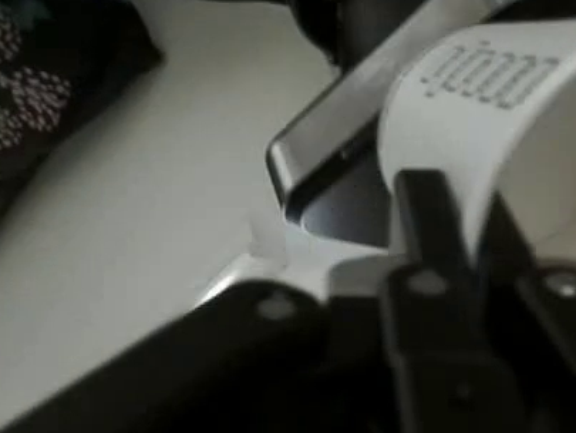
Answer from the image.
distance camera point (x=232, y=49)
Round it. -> roughly 97 cm
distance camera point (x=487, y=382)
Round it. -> roughly 10 cm
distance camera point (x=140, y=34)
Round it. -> roughly 108 cm
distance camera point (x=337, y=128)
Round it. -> roughly 44 cm
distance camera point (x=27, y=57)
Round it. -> roughly 107 cm
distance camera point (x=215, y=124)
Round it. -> roughly 98 cm
